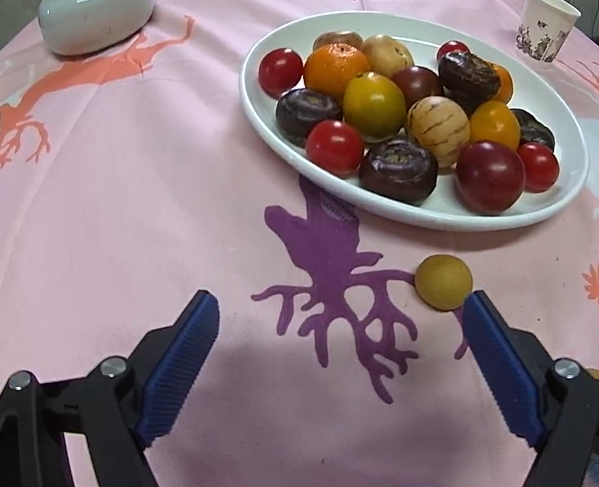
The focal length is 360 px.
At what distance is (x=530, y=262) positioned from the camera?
179 mm

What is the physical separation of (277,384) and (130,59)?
11.65 inches

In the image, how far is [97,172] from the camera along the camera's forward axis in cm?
20.2

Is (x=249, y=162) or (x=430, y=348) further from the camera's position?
(x=249, y=162)

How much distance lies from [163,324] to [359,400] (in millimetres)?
92

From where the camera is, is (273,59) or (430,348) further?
(273,59)

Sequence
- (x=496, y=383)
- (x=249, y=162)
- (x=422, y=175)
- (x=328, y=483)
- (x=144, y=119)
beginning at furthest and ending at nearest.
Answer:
(x=144, y=119), (x=249, y=162), (x=422, y=175), (x=328, y=483), (x=496, y=383)

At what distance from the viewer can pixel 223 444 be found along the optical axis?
130mm

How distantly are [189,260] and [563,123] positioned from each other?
0.280m

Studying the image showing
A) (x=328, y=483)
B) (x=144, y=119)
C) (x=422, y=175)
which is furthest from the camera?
(x=144, y=119)

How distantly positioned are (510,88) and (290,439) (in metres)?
0.277

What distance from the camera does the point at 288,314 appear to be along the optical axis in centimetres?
16.3

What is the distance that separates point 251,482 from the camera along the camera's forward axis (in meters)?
0.122

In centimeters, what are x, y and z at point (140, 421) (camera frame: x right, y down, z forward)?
(-3.5, 3.9, 6.7)

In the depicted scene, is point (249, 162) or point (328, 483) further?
point (249, 162)

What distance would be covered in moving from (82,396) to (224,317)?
9.5 centimetres

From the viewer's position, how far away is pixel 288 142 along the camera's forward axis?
20.6 centimetres

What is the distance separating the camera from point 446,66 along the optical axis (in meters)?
0.193

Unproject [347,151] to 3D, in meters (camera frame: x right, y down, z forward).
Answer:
(0.025, -0.047, 0.183)

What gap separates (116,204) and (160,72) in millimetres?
139

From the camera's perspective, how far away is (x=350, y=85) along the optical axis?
7.73 inches

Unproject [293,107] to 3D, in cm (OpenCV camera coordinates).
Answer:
(-0.4, -7.7, 19.7)

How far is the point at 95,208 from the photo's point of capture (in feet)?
0.616
